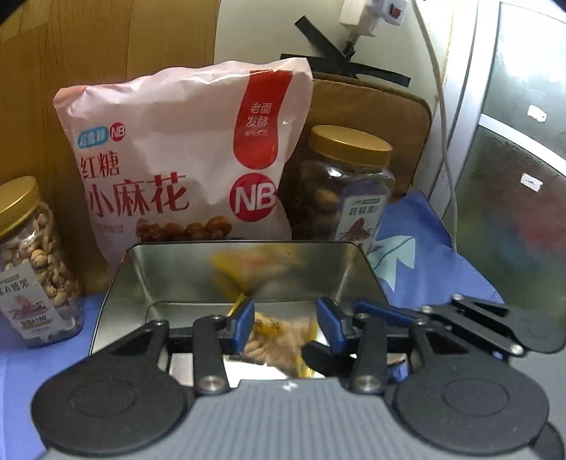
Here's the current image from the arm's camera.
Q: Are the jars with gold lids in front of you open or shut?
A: The jars with gold lids are shut.
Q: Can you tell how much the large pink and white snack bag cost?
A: No, the photo can't show its price.
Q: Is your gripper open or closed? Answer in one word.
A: Open
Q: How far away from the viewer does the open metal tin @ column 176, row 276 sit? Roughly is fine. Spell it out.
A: Two hundred twenty-six millimetres.
